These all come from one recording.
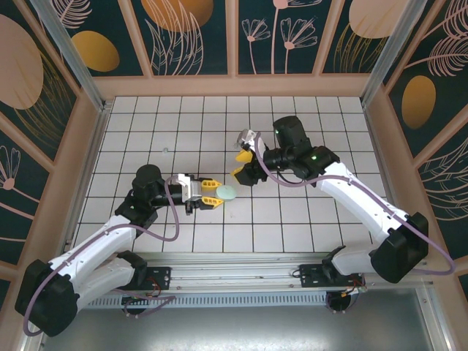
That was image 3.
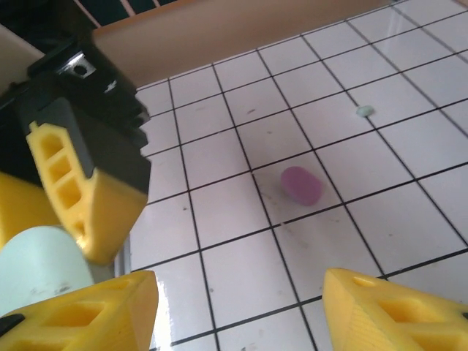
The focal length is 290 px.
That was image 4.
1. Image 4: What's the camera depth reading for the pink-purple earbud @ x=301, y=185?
Estimated at 40.0 cm.
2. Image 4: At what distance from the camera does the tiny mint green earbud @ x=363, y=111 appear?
Approximately 45.4 cm.
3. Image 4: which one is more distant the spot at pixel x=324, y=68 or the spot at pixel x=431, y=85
My answer is the spot at pixel x=324, y=68.
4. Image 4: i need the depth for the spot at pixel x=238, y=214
Roughly 40.4 cm.
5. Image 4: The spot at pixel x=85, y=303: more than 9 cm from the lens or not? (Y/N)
N
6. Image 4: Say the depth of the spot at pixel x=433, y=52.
Looks like 50.5 cm.
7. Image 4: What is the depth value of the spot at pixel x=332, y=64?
54.1 cm, roughly.
